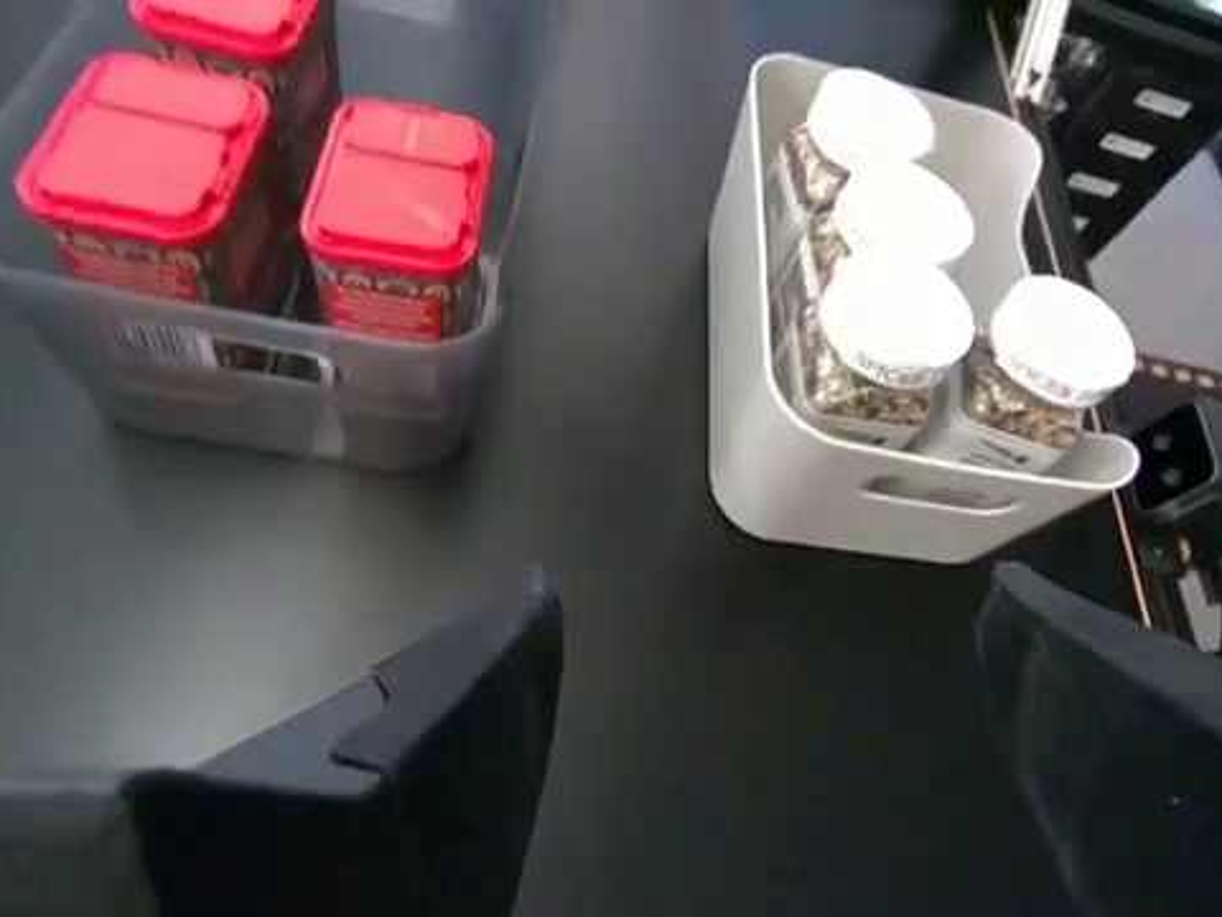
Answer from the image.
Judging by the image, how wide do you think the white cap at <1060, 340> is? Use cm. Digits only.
4.6
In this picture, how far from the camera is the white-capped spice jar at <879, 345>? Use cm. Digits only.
23.8
